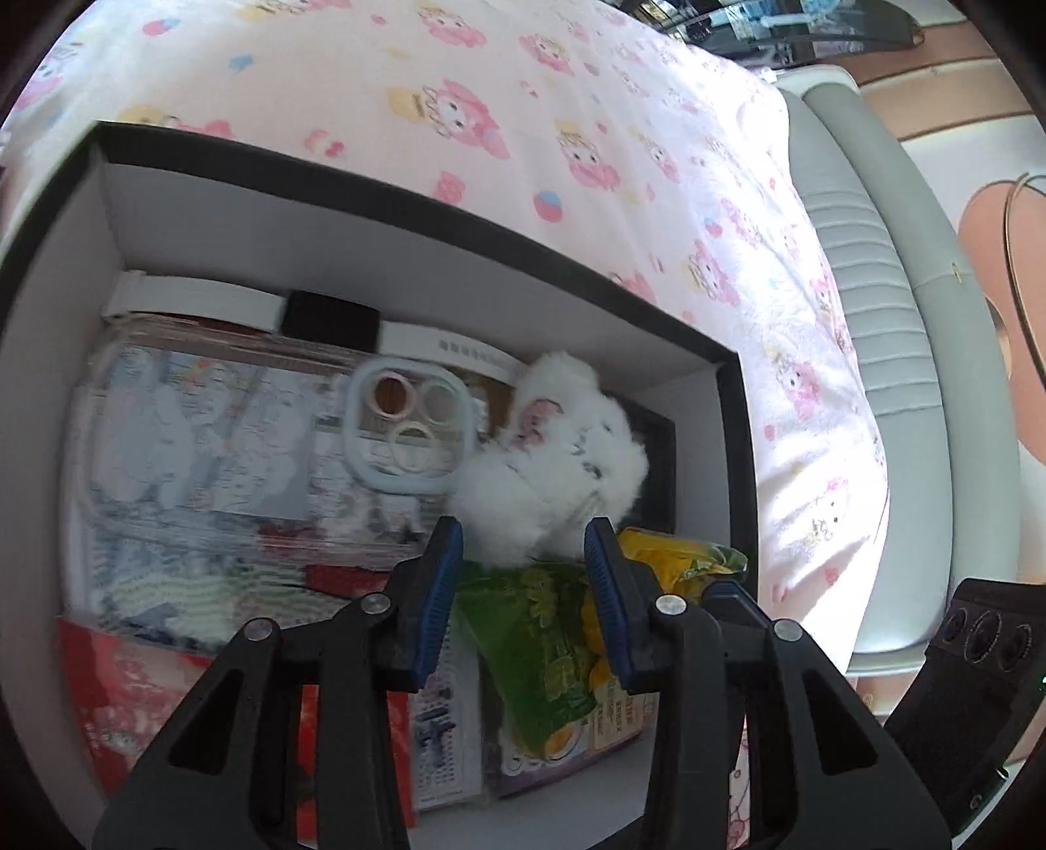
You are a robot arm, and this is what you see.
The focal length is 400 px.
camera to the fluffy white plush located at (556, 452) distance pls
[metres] Estimated at 0.141 m.
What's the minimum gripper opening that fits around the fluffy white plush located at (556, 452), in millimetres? Looks like 55 mm.
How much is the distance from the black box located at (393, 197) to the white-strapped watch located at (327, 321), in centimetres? I'd say 6.3 cm.
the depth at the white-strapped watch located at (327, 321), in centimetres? 13.8 cm, roughly.
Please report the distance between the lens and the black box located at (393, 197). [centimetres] It's about 9.5 cm away.
